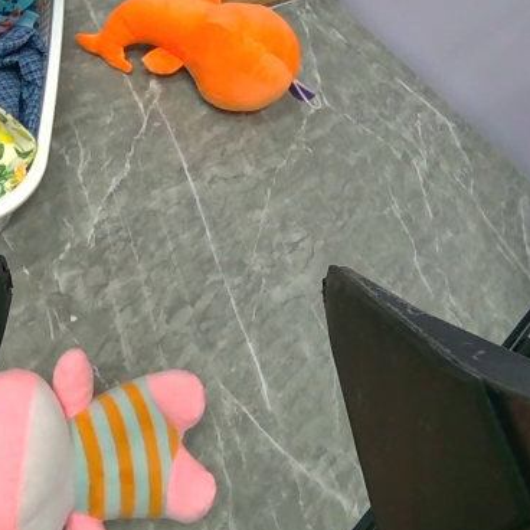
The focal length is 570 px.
- Would it be wrong to say the pink toy is in the left half of the picture?
= no
- Which side edge of the image, right or left, would the striped belly reach if pushed sideways along the longest route out?
= right
- A stop to keep the pink toy from being dragged toward the gripper should go on which side of the pink toy, left or right, in the camera's view?
= right
